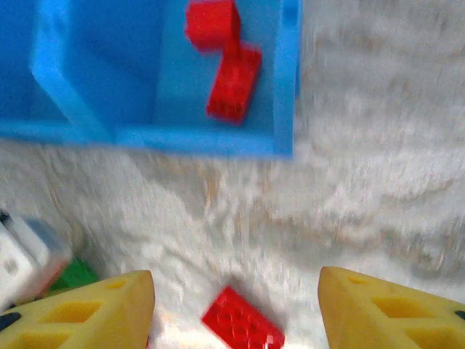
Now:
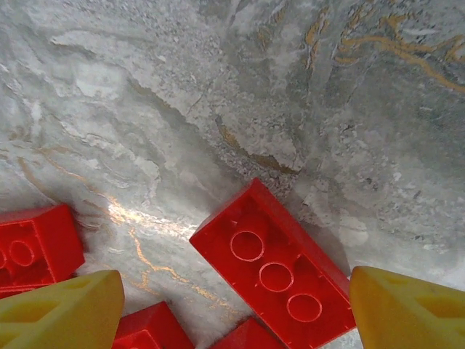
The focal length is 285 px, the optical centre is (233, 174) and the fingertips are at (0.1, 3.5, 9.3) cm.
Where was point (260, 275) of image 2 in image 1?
[233, 333]
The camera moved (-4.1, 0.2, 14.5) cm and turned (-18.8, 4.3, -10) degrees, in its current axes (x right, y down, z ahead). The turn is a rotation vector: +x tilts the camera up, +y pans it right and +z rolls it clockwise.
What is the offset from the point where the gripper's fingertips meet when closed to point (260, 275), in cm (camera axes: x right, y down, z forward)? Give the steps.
Match in image 1: (233, 333)
Lens distortion: small
With the camera's turn undone = (233, 333) rotated by (18.8, -4.3, 10) degrees = (196, 223)
Shift in x = 196 - 260 = -64 px
Pixels from centre = 196 - 233 = -37 px
Depth = (focal length × move right - pixels from centre × move ahead) / shift = (285 × (-4.1) - (-37) × 14.5) / (-64) = (-1168.5 - (-536.5)) / (-64) = -632 / (-64) = 9.9 cm
Right of the camera = (x - centre x) × depth / focal length = (260 - 233) × 9.9 / 285 = 0.9 cm
Down from the camera = (y - centre y) × depth / focal length = (275 - 174) × 9.9 / 285 = 3.5 cm
Offset = (right, down, depth) - fingertips = (0.9, 3.5, 9.9) - (0.1, 3.5, 9.3) = (0.8, 0.0, 0.6) cm
Would the fingertips close on that exact spot? maybe
